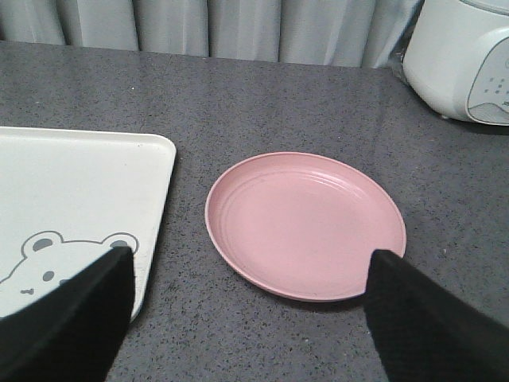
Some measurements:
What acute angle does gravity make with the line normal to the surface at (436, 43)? 89 deg
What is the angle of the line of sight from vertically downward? 48 deg
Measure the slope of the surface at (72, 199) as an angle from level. 1 deg
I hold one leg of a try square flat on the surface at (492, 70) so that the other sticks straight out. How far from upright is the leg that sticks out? 88 deg
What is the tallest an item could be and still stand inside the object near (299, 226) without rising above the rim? 2 centimetres
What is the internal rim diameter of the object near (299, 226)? 18 centimetres
